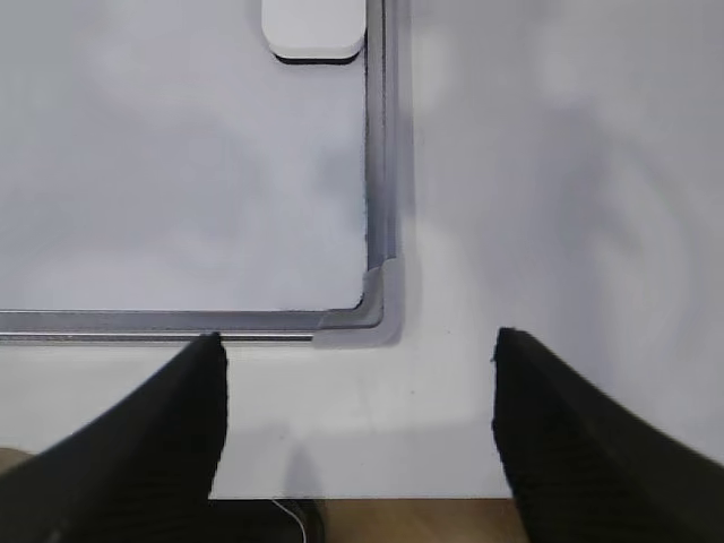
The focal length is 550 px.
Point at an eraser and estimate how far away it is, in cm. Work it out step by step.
Location: (313, 28)
Endpoints: (263, 31), (364, 31)
Size in pixels = 364 - 263 = 101 px
Actual size: about 6.0 cm
Distance from the camera = focal length * actual size / size in pixels = 550 * 6.0 / 101 = 32.7 cm
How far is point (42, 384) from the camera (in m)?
0.301
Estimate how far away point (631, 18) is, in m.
0.371
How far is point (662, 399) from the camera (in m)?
0.305
